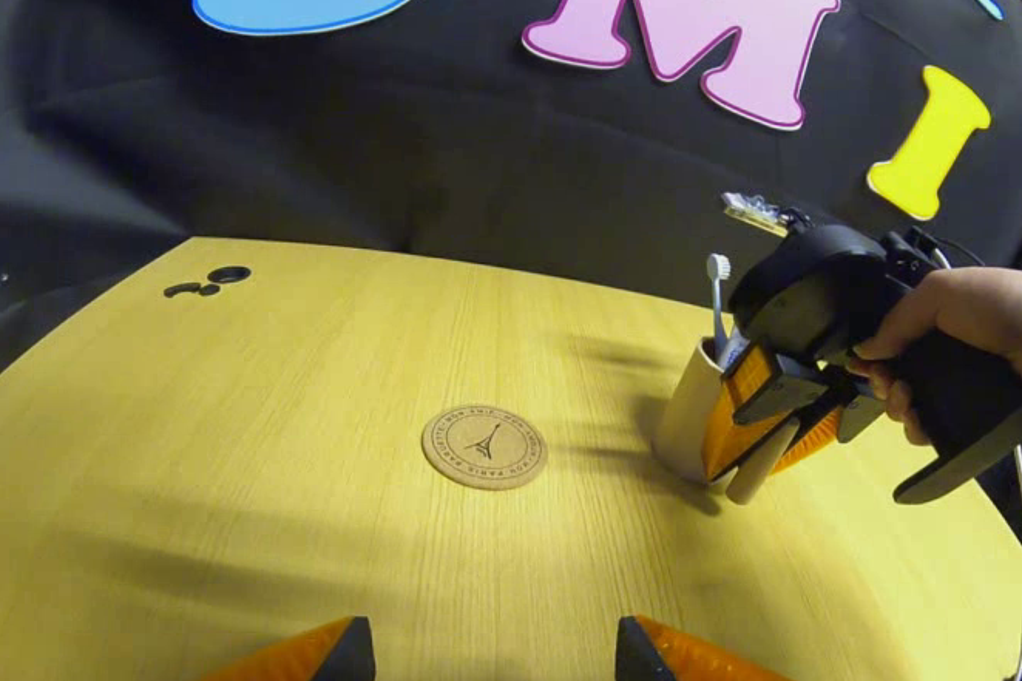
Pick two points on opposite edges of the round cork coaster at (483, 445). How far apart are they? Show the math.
Physical size ~ 8.9 cm
Edges: (423, 447), (545, 447)
Size in pixels = 545 - 423 = 122 px
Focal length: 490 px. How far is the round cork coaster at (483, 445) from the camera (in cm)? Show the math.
Distance = focal length * physical size / size in pixels = 490 * 8.9 / 122 = 35.7 cm
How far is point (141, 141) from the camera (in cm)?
40.3
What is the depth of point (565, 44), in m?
0.381
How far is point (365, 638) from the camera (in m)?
0.143
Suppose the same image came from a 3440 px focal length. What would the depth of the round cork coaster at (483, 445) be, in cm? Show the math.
Distance = focal length * physical size / size in pixels = 3440 * 8.9 / 122 = 251.0 cm
